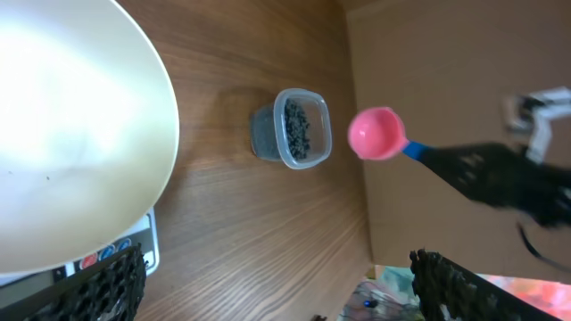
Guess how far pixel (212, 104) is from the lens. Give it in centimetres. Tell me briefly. Measured from the camera, pixel (212, 104) is 38.7 cm away.
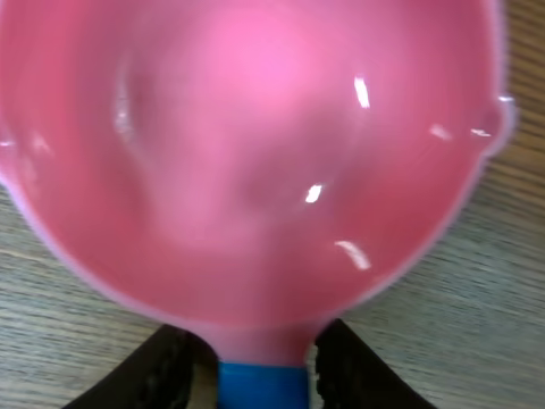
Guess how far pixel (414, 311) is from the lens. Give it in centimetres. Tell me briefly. Measured from the camera, pixel (414, 311) is 10.7 cm away.
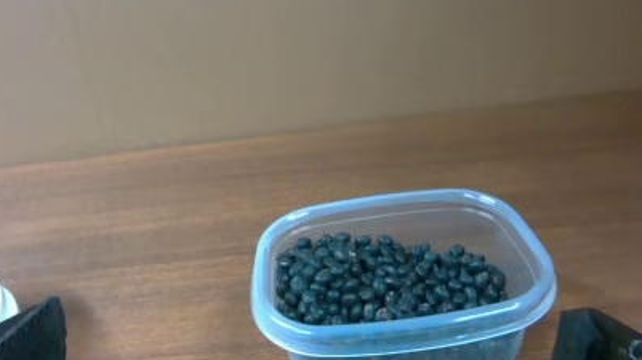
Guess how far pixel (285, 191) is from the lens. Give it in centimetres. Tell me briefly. Measured from the camera, pixel (285, 191) is 51.6 cm away.
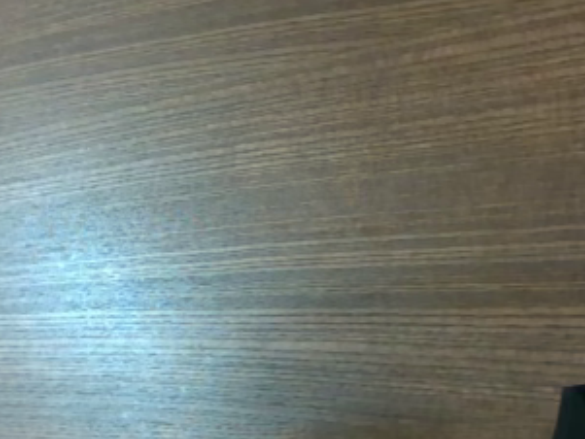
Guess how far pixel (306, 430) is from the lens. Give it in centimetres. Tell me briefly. Measured from the camera, pixel (306, 430) is 25.5 cm away.
